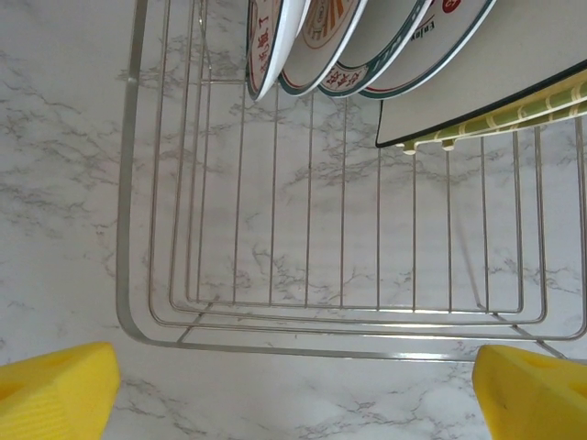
Give me the range from the camera to the plates located at <316, 36>. Answer in meters. 0.27 m
Range to the dish rack located at <138, 182>, in meters? 0.34 m
How far is the spot at <314, 186> from me, looking through this camera, in meters? 0.33 m
What's the depth of the spot at <402, 312> in this frame, in meters? 0.32 m
If you stretched a string from the plates located at <316, 36> straight to the dish rack located at <138, 182>, how long would it be, in meters? 0.20 m
Please compute the straight-line distance between the spot at <101, 247> and the spot at <402, 312>. Answer in meters. 0.28 m
